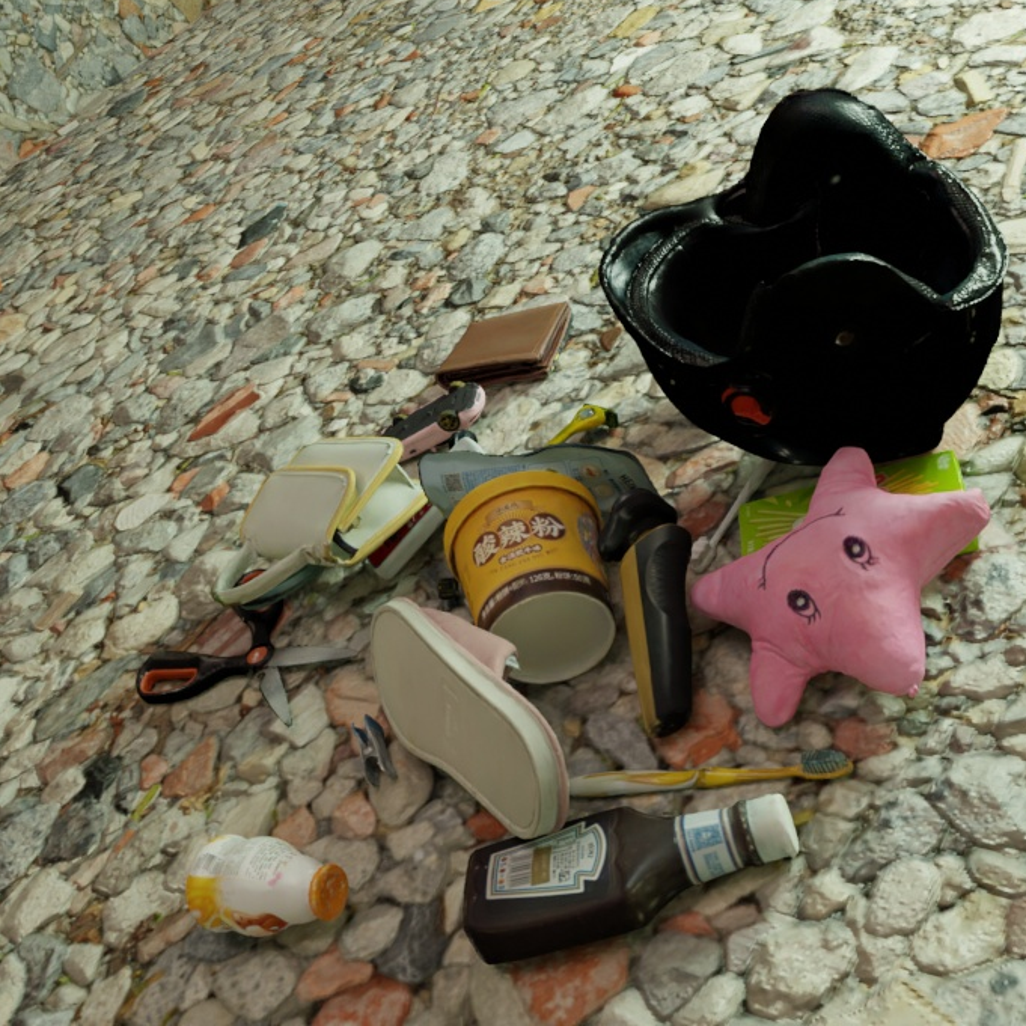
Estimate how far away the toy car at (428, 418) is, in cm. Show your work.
Opposite edges: (389, 437), (481, 386)
Actual span across the view ≈ 9.7 cm
Span in the image = √((481 − 389)² + (437 − 386)²) = 105 px
Focal length ≈ 1380 px
Distance = focal length × actual span ÷ span in the image = 1380 × 9.7 ÷ 105 = 127.5 cm
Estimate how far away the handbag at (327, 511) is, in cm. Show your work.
Opposite edges: (236, 556), (443, 518)
Actual span across the view ≈ 17.5 cm
Span in the image = √((443 − 236)² + (556 − 518)²) = 210 px
Distance = focal length × actual span ÷ span in the image = 1380 × 17.5 ÷ 210 = 115.0 cm
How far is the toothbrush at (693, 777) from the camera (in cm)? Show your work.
Opposite edges: (569, 784), (852, 763)
Actual span across the view ≈ 17.4 cm
Span in the image = √((852 − 569)² + (784 − 763)²) = 284 px
Distance = focal length × actual span ÷ span in the image = 1380 × 17.4 ÷ 284 = 84.5 cm
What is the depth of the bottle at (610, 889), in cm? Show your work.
Opposite edges: (462, 918), (793, 819)
Actual span across the view ≈ 20.1 cm
Span in the image = √((793 − 462)² + (918 − 819)²) = 345 px
Distance = focal length × actual span ÷ span in the image = 1380 × 20.1 ÷ 345 = 80.4 cm
